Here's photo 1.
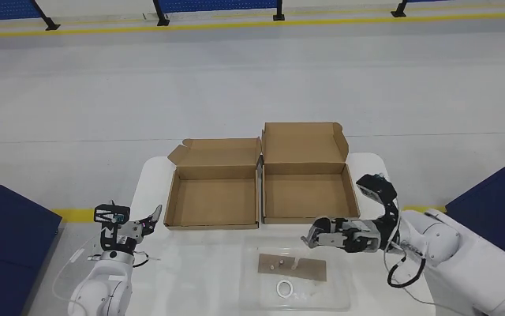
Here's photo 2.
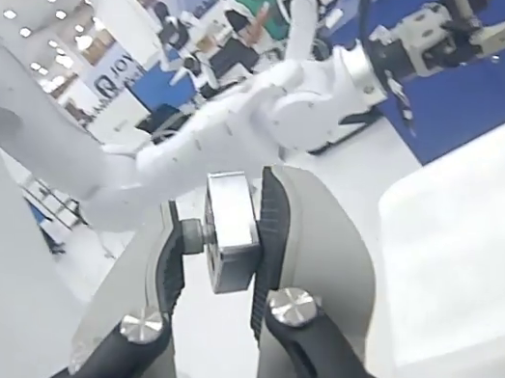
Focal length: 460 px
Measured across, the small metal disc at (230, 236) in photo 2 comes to 1.3cm.
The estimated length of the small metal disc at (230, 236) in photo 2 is 3.3cm.
